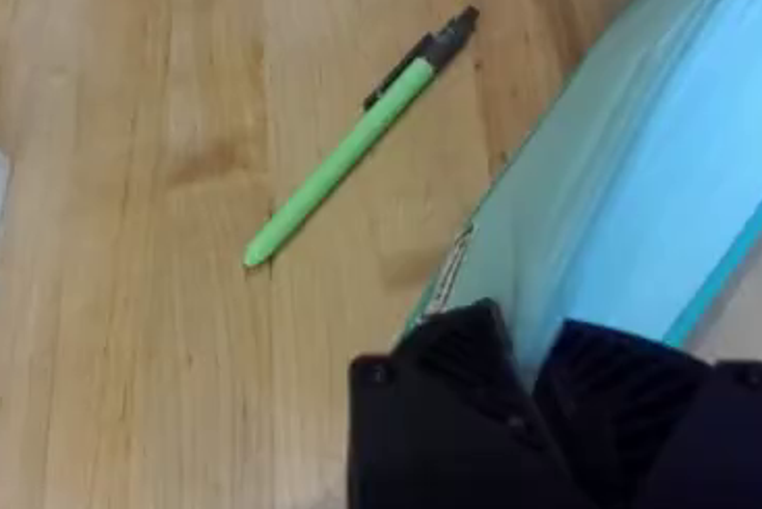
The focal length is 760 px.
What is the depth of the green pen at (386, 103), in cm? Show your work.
Actual span ≈ 14.7 cm
Opposite edges: (243, 260), (473, 8)
Apparent span = √((473 − 243)² + (260 − 8)²) = 341 px
Depth = focal length × actual span / apparent span = 760 × 14.7 / 341 = 32.8 cm
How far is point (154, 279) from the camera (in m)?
0.316
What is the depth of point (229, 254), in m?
0.313
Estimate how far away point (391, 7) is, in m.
0.343
